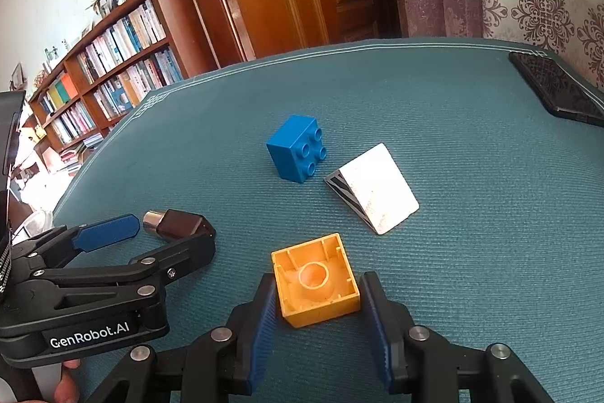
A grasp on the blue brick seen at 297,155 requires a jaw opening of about 1.3 in.
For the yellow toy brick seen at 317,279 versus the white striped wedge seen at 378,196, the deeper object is the white striped wedge.
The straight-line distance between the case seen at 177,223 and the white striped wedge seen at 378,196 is 4.7 in.
